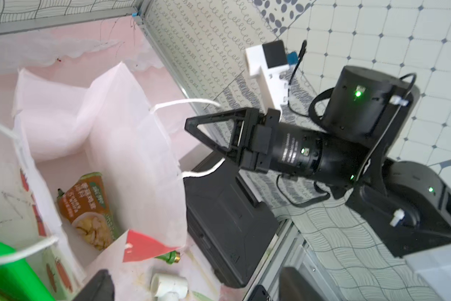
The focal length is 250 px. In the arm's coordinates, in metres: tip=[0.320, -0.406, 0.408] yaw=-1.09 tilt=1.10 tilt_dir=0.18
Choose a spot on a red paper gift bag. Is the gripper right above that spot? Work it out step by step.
Red paper gift bag: pixel (130, 155)
Going straight down, the gripper lands at: (71, 297)
Error right in the image ~ 0.016 m
Error up in the image ~ 0.151 m
Image right, in the arm's axes = (cos(yaw), sin(yaw)) = (cos(-1.09), sin(-1.09)) = (0.462, -0.887)
Image up, in the arm's axes = (-sin(yaw), cos(yaw)) = (0.887, 0.462)
Move = error right * image right + error up * image up = 0.016 * (0.462, -0.887) + 0.151 * (0.887, 0.462) = (0.141, 0.056) m
Target = tip + move = (0.320, -0.406) + (0.141, 0.056) = (0.461, -0.350) m
Length of the move = sqrt(0.141**2 + 0.056**2) = 0.152 m
Lined up (within 0.02 m)? 0.152 >= 0.02, so no
